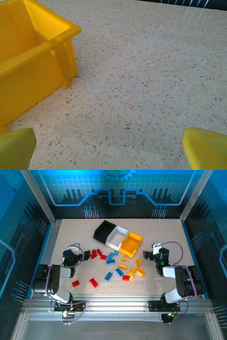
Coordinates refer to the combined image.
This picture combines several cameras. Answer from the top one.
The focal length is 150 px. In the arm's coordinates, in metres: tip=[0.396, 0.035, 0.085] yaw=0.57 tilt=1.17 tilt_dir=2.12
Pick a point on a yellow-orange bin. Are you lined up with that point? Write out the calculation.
Yellow-orange bin: at (18, 56)
Spot straight below the gripper: (104, 162)
Error right in the picture ≈ -0.079 m
Error up in the picture ≈ 0.069 m
Picture right, in the arm's axes = (cos(yaw), sin(yaw)) = (cos(0.57), sin(0.57)) = (0.842, 0.540)
Picture up, in the arm's axes = (-sin(yaw), cos(yaw)) = (-0.540, 0.842)
Move = error right × picture right + error up × picture up = -0.079 × (0.842, 0.540) + 0.069 × (-0.540, 0.842) = (-0.104, 0.015) m
Goal = tip + move = (0.396, 0.035) + (-0.104, 0.015) = (0.292, 0.050) m
Length of the move = √((-0.104)² + 0.015²) = 0.105 m
Lined up (within 0.02 m)? 0.105 ≥ 0.02, so no
